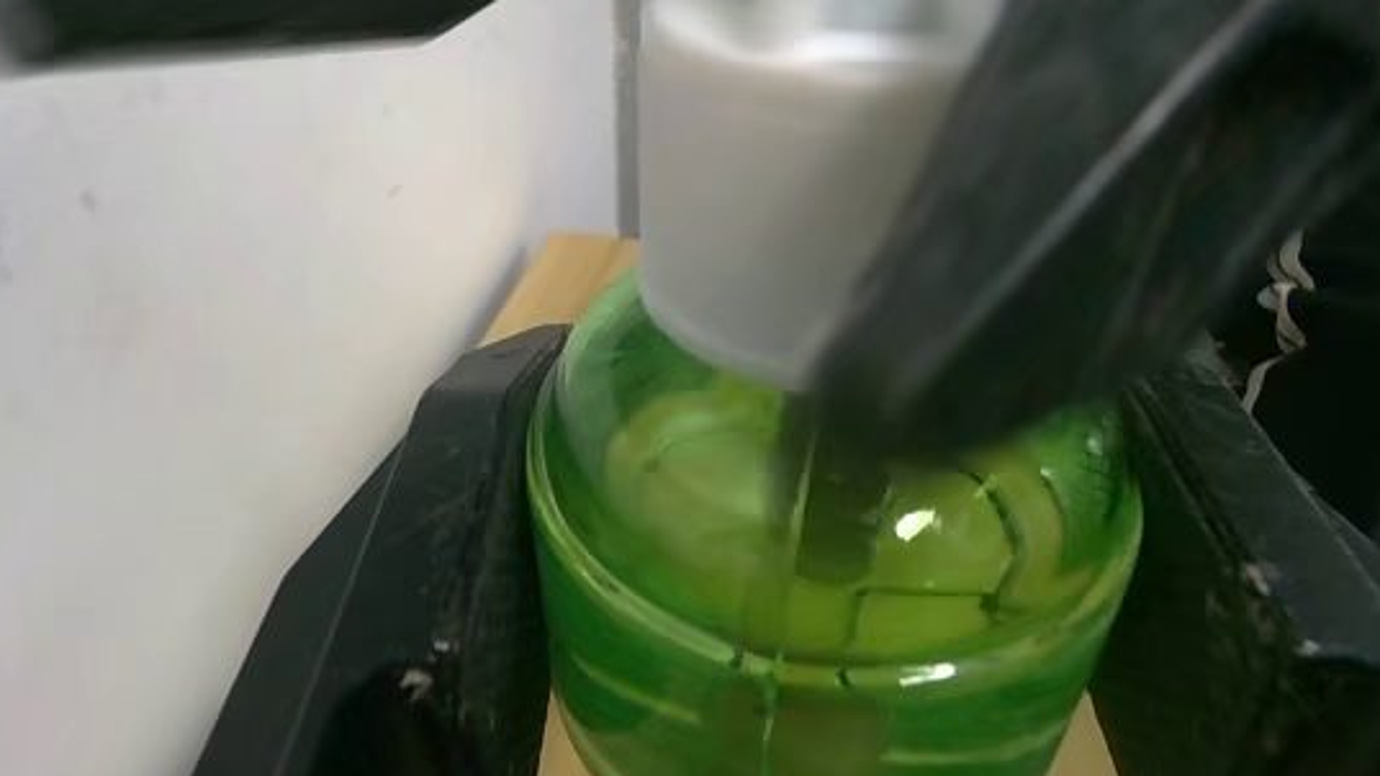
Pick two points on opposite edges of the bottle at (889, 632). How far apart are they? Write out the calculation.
True span ≈ 3.7 cm
Endpoints: (536, 535), (1083, 686)
Span in the image = √((1083 − 536)² + (686 − 535)²) = 567 px
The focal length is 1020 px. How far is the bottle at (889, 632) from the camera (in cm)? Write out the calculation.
Distance from the camera = focal length × true span / span in the image = 1020 × 3.7 / 567 = 6.7 cm
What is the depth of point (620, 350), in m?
0.069
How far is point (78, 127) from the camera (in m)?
0.251
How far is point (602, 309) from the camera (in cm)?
7.4
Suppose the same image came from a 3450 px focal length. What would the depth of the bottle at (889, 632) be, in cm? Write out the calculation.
Distance from the camera = focal length × true span / span in the image = 3450 × 3.7 / 567 = 22.5 cm
